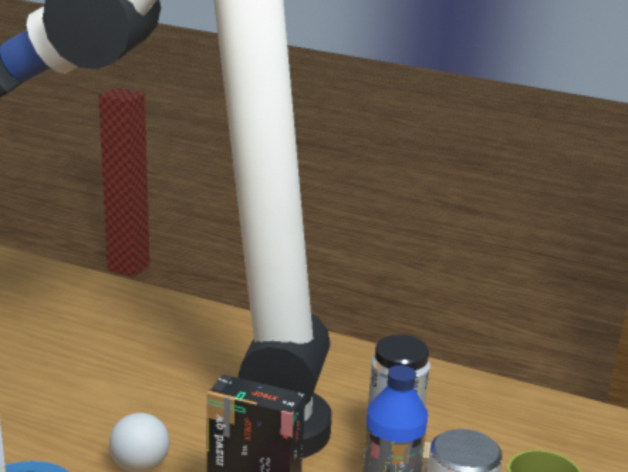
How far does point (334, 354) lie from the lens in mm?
1422

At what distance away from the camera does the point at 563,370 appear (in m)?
2.85

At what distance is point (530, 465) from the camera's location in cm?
107.0

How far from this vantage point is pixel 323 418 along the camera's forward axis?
122.2cm

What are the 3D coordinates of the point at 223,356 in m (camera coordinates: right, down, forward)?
(-0.121, 0.162, 1.405)

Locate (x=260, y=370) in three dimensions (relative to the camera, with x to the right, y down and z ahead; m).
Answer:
(-0.059, 0.150, 1.161)

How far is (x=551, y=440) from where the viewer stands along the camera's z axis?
4.149ft

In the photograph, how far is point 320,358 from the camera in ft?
3.90

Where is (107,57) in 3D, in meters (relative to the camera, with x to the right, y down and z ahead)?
(-0.202, -0.174, 1.045)

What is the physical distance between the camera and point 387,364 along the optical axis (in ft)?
3.74

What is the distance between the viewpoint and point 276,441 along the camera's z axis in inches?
40.52

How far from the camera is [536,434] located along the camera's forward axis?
1274mm
